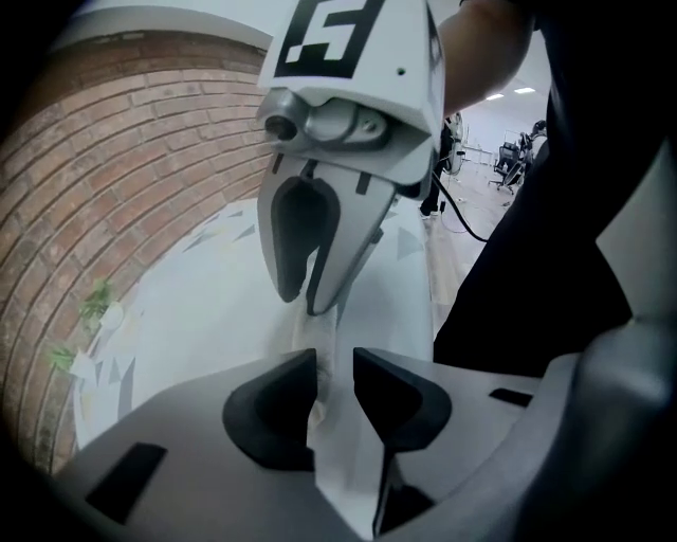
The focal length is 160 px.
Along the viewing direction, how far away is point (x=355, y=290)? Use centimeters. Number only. 15.9
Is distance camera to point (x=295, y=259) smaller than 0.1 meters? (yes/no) no
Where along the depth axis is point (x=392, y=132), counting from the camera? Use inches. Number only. 2.8
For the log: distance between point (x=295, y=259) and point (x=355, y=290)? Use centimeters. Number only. 6.8
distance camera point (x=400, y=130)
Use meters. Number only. 0.068
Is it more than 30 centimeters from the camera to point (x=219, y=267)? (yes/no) no
